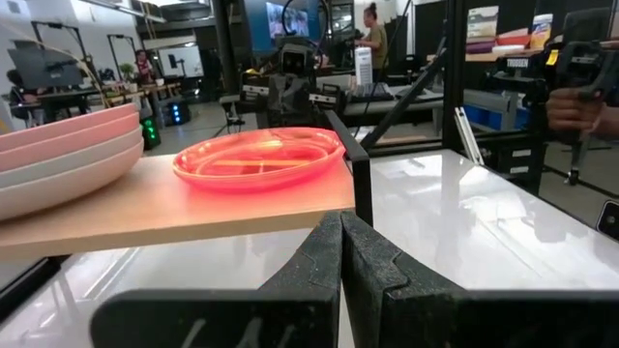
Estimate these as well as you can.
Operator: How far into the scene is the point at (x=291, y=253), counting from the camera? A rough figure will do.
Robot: 419 millimeters
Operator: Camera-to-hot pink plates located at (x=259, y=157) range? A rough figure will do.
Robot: 316 millimeters
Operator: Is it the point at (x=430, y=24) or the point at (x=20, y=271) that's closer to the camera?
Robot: The point at (x=20, y=271)
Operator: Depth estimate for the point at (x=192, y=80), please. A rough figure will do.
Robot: 4701 millimeters
